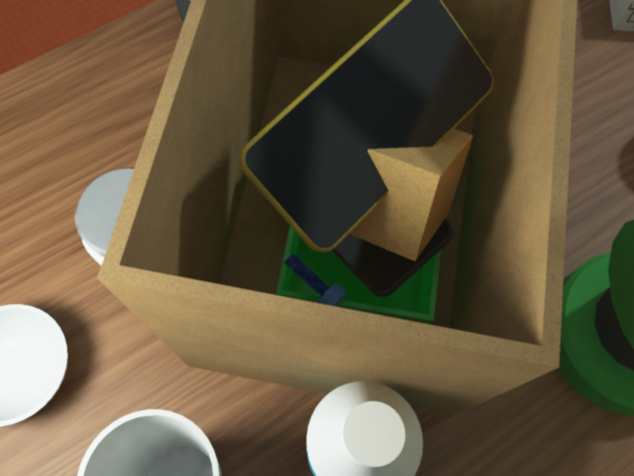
the bottle at (364, 433) range from camera - 12 inches
the bolt at (315, 282) range from camera - 17 inches
the phone at (361, 113) range from camera - 14 inches
pixel (62, 328) range from camera - 19 inches
pixel (529, 86) range from camera - 14 inches
pixel (219, 380) range from camera - 19 inches
measured depth of pixel (284, 85) - 22 inches
which farther pixel (437, 363) or pixel (363, 23) - pixel (363, 23)
